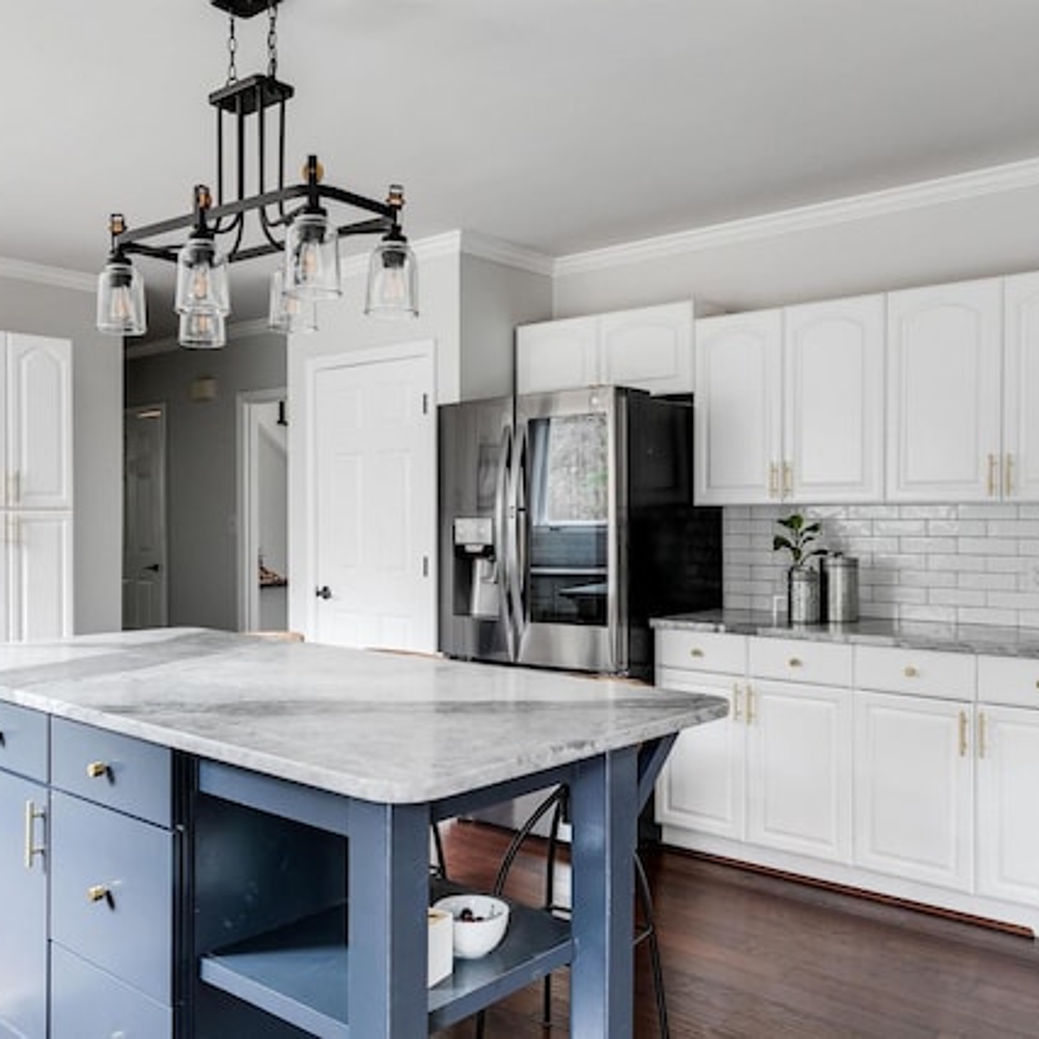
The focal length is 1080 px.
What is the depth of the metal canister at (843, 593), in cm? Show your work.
Edges: (840, 553), (842, 625)
Physical size ~ 26.7 cm
Size in pixels = sqrt((842 - 840)**2 + (625 - 553)**2) = 72 px
Distance from the camera = focal length * physical size / size in pixels = 1080 * 26.7 / 72 = 400.5 cm
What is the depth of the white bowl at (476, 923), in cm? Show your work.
Edges: (433, 907), (510, 907)
Physical size ~ 13.8 cm
Size in pixels = 510 - 433 = 77 px
Distance from the camera = focal length * physical size / size in pixels = 1080 * 13.8 / 77 = 193.6 cm
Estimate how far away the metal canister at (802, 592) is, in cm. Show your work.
Edges: (804, 566), (804, 626)
Physical size ~ 22.3 cm
Size in pixels = 626 - 566 = 60 px
Distance from the camera = focal length * physical size / size in pixels = 1080 * 22.3 / 60 = 401.4 cm
